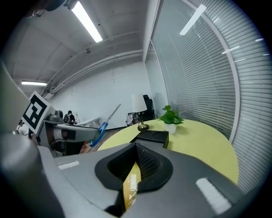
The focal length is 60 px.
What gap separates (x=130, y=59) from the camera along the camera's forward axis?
90.29 inches

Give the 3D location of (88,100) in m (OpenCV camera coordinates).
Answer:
(-2.165, -0.442, 2.528)

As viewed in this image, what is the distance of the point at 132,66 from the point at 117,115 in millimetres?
2129

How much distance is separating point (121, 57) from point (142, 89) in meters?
1.43

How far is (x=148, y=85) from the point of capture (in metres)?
2.42

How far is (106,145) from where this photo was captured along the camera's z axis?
0.51 meters

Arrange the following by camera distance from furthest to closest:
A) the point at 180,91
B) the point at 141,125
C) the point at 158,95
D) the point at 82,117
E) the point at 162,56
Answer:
the point at 82,117 > the point at 158,95 > the point at 162,56 > the point at 180,91 > the point at 141,125

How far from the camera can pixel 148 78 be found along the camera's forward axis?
2.23m

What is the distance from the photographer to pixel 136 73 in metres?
2.37

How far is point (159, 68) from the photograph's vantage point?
117.4cm

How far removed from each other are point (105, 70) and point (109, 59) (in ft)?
2.09

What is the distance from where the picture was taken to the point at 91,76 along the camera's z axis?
7.825ft

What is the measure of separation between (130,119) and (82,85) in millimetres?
2799

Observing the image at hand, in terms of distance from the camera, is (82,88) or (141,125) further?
(82,88)

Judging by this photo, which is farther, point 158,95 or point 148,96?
point 148,96

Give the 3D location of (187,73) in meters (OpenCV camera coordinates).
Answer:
(0.587, -0.413, 0.562)

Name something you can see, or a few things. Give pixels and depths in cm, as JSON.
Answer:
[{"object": "scissors", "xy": [104, 126], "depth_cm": 17.2}]

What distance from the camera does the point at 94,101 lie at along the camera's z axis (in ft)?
8.34
